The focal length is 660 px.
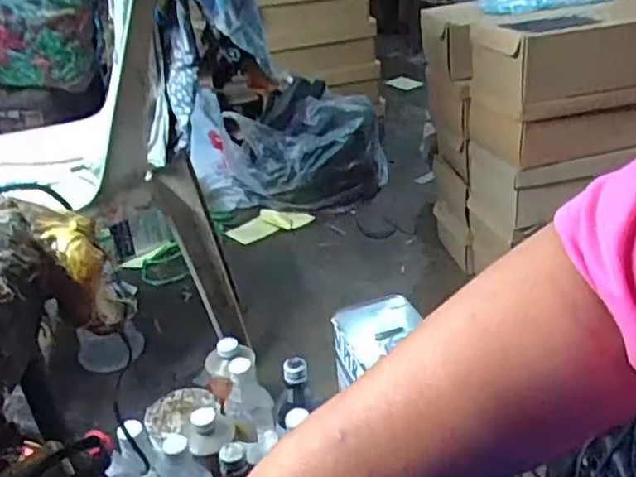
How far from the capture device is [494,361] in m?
0.280

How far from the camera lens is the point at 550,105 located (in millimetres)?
1002

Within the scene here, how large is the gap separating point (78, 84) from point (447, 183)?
989 mm

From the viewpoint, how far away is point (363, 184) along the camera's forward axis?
5.325 ft

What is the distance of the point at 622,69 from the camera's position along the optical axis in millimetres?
1005

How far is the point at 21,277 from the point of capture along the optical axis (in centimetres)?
42.1

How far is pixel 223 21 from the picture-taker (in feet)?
2.730

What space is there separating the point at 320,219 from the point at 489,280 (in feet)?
4.188

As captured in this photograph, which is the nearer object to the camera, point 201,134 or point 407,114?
point 201,134

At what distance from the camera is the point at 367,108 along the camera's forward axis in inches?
64.22

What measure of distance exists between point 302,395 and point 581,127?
0.604 meters

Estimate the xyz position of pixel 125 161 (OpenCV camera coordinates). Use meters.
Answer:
(-0.250, -0.101, 0.855)

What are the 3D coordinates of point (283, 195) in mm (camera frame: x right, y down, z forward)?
(-83, -103, 1582)

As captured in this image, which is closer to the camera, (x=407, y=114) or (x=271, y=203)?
(x=271, y=203)

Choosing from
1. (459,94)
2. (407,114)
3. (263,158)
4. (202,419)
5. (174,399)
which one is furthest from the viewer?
(407,114)

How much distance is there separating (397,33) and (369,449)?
2.614 m

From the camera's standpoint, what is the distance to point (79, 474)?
53.4cm

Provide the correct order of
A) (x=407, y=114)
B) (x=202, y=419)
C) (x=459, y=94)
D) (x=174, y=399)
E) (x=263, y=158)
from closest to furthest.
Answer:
(x=202, y=419), (x=174, y=399), (x=459, y=94), (x=263, y=158), (x=407, y=114)

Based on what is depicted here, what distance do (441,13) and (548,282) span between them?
1.025 meters

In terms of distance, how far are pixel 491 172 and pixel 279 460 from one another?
0.927 metres

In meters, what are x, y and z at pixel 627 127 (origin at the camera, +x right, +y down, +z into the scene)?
(0.501, -0.179, 1.065)

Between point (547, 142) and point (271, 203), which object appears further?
point (271, 203)

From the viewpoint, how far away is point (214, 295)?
1051 mm
